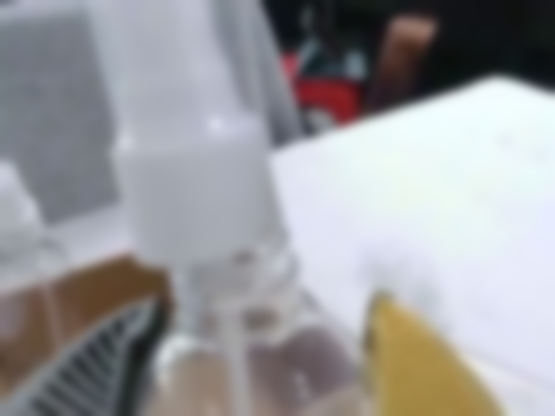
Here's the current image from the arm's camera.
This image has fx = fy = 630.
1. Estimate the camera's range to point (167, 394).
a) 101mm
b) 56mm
a)
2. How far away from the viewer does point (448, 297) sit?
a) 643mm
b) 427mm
b)
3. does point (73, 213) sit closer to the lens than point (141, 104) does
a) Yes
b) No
b)
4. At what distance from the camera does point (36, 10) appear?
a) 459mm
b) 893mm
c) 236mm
a)
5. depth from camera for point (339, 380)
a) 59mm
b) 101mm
b)
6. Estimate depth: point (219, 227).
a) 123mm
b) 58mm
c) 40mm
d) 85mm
d)
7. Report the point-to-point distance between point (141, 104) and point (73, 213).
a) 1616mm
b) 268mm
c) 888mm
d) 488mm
d)
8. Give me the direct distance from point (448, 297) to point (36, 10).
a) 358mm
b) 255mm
a)
